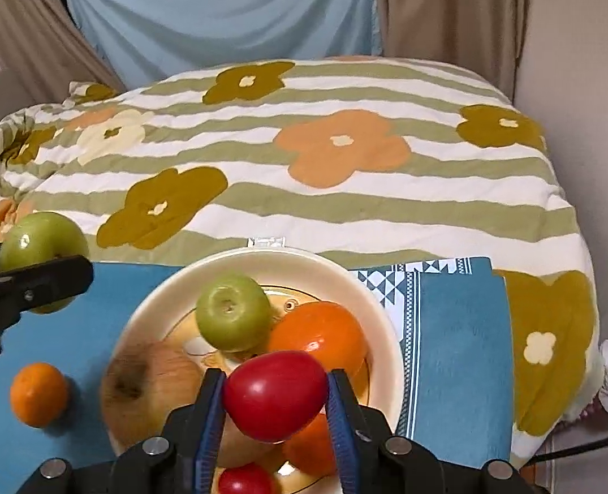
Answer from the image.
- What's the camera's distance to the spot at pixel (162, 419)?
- 15.5 cm
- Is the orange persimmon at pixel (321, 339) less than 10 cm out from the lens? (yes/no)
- no
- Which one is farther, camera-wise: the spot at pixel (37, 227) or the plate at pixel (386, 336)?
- the plate at pixel (386, 336)
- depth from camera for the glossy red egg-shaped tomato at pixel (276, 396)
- 9.7 cm
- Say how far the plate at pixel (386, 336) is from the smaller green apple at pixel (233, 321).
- 9.6 cm
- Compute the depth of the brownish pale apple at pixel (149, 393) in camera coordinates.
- 16.1 cm
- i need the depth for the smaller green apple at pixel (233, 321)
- 20.9 cm
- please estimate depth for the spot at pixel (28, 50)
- 108.2 cm
